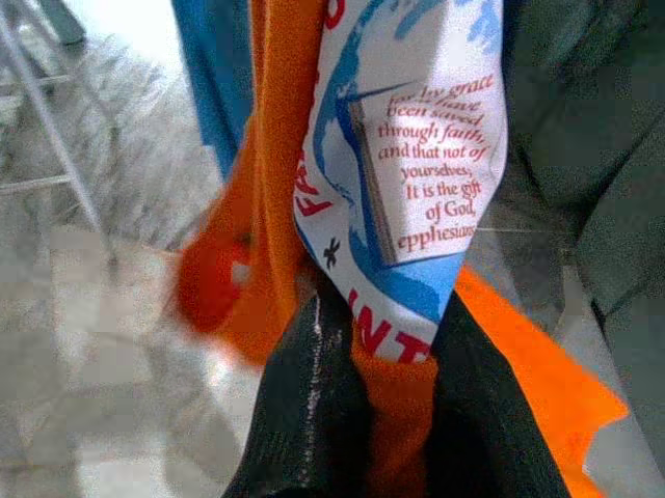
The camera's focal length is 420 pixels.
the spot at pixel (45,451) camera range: 73 cm.
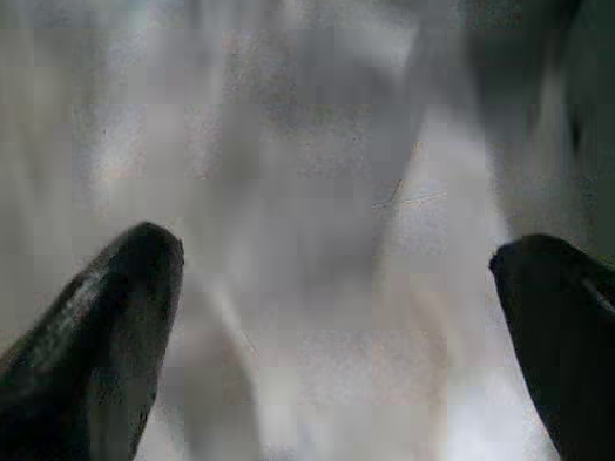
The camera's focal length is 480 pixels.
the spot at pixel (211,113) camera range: 76 cm.
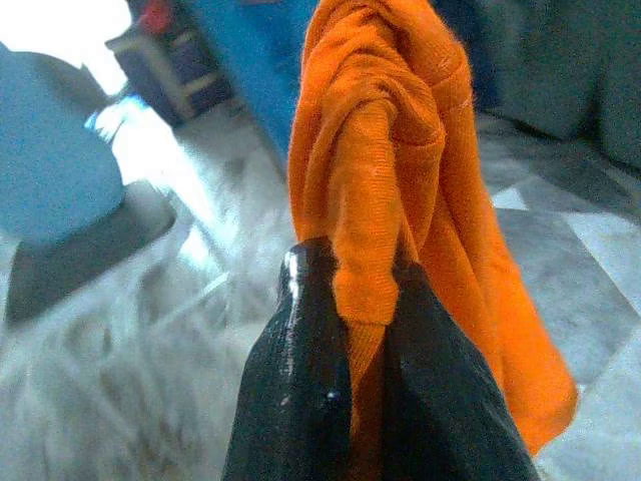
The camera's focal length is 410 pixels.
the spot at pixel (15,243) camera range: 89 cm.
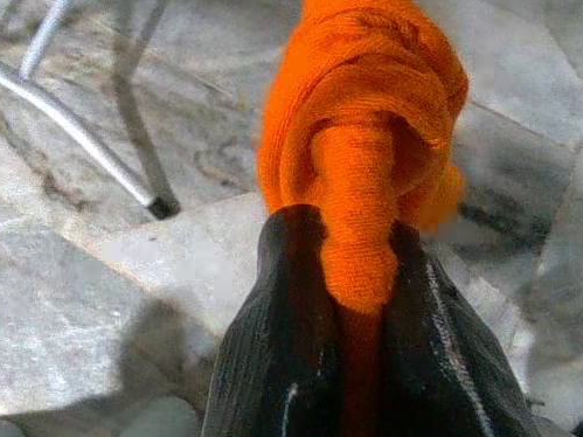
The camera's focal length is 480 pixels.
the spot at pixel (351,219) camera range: 7 cm.
